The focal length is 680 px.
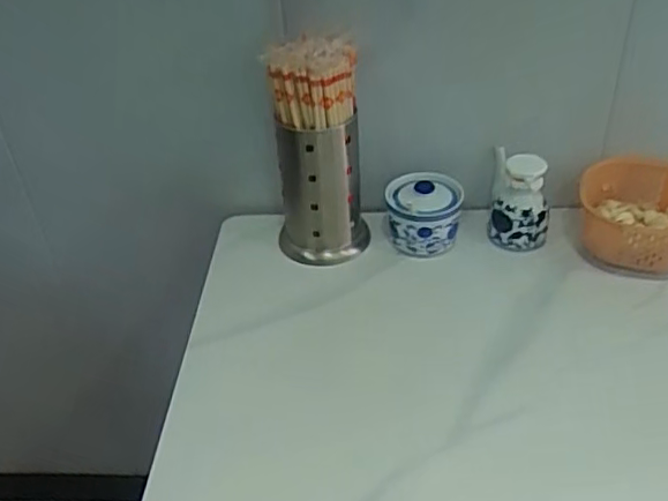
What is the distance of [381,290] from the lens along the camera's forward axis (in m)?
0.82

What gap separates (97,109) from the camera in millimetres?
923

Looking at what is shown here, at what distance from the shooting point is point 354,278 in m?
0.85

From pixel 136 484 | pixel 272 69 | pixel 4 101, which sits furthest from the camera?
pixel 136 484

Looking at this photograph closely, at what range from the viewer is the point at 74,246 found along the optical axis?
1008 millimetres

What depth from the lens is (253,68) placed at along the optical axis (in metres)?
0.76

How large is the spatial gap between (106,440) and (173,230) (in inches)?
19.55

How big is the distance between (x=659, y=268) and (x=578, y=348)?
170 millimetres

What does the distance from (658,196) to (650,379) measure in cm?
31.0

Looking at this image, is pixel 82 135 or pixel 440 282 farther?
pixel 82 135

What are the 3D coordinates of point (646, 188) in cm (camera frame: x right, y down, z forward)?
(40.5, -8.0, 87.8)

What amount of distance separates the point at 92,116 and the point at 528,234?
0.61 metres

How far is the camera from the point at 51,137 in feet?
3.18

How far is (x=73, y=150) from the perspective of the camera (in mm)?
972

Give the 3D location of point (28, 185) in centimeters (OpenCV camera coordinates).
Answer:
(-44.5, -9.5, 98.0)

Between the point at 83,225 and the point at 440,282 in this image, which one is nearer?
the point at 440,282

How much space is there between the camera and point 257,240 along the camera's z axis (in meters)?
0.90

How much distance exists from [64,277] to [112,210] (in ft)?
0.49

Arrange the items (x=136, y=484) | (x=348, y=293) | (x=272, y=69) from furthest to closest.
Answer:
(x=136, y=484) > (x=348, y=293) > (x=272, y=69)

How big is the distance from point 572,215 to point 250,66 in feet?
1.56

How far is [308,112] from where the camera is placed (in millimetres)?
739

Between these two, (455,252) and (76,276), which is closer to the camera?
(455,252)

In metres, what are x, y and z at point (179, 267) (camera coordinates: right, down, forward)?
(-0.224, 0.024, 0.977)
